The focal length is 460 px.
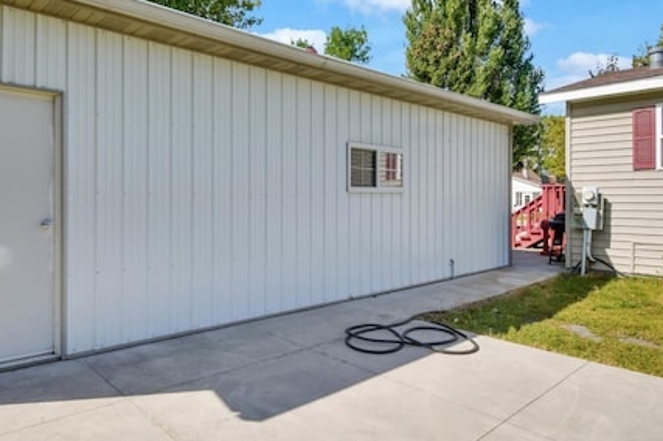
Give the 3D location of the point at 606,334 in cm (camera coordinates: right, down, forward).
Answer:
(254, 106, 480)

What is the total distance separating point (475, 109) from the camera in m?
7.44

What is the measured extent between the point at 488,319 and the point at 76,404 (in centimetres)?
405

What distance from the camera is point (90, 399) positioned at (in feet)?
9.08

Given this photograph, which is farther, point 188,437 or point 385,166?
point 385,166

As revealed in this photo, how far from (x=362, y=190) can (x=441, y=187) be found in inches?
73.9

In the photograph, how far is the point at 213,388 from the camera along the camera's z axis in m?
3.06

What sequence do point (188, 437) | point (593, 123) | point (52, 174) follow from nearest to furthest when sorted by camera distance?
point (188, 437) → point (52, 174) → point (593, 123)

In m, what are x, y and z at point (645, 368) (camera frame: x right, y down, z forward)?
(2.31, 1.10, 3.87)

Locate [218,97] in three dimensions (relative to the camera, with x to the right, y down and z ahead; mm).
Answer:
(-1104, -1196, 4325)

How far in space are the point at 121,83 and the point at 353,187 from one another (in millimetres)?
3075

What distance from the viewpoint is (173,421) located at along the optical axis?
8.44ft

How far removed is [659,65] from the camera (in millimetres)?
9050

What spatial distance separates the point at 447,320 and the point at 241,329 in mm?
2162

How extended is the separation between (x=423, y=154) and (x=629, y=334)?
3.27 metres

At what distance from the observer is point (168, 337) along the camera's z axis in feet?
13.2

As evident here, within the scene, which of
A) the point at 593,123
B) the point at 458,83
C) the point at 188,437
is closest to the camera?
the point at 188,437

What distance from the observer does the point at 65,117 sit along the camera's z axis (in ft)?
10.8

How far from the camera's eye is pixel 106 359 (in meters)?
3.44

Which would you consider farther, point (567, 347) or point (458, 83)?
point (458, 83)

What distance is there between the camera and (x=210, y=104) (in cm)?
426

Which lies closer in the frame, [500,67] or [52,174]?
[52,174]

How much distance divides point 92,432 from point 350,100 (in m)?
4.52
